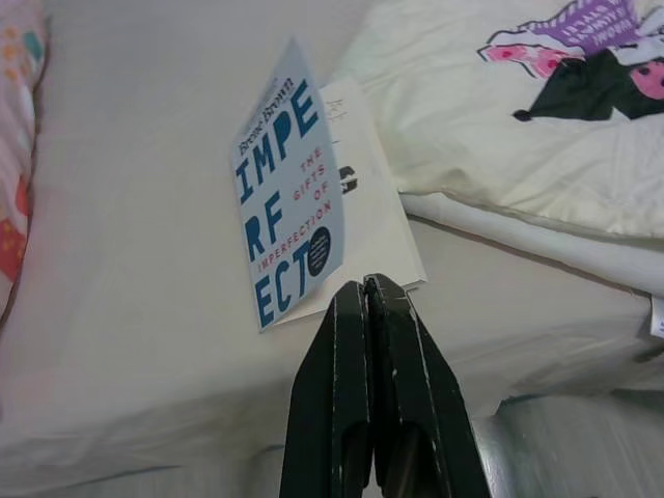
| the surface at <310, 402> z-depth | 71mm |
| the surface at <367, 478> z-depth | 72mm |
| the surface at <638, 183> z-depth | 320mm |
| the surface at <132, 387> z-depth | 385mm |
| the surface at <499, 233> z-depth | 350mm |
| the surface at <535, 110> z-depth | 359mm |
| depth at the surface at <446, 273> | 366mm |
| spatial distance the surface at <132, 387> to the surface at <310, 402> | 376mm |
